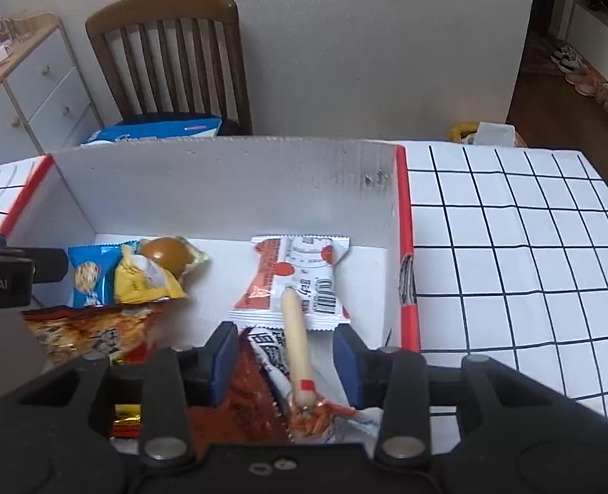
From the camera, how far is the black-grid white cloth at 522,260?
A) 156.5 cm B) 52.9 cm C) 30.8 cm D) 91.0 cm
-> C) 30.8 cm
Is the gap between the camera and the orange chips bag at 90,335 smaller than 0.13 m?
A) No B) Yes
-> A) No
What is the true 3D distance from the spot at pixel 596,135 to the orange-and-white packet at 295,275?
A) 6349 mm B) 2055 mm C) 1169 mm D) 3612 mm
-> B) 2055 mm
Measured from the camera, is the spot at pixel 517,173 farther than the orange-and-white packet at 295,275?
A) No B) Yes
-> B) Yes
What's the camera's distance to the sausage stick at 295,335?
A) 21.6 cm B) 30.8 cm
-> A) 21.6 cm
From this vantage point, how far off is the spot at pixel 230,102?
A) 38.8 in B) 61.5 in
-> A) 38.8 in
